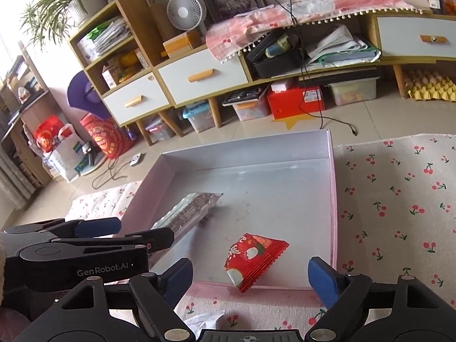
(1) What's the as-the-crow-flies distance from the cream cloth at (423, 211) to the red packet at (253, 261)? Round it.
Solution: Somewhere around 18 cm.
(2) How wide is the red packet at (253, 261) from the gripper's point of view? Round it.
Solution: Looks like 4 cm.
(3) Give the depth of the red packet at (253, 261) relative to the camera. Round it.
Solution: 19 cm from the camera.
